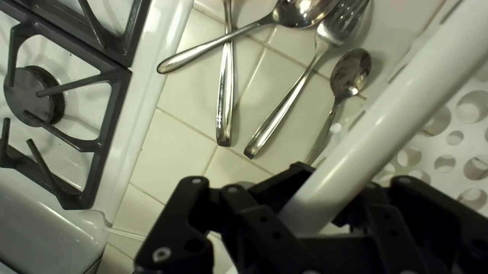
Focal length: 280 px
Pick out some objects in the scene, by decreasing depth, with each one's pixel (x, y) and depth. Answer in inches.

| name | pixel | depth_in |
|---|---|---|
| white gas stove | [82, 86] | 14.6 |
| metal spoon | [225, 106] | 11.3 |
| white perforated plastic basket | [450, 154] | 9.4 |
| metal spoon | [289, 13] | 9.2 |
| metal spoon | [350, 74] | 9.1 |
| metal fork | [338, 25] | 9.1 |

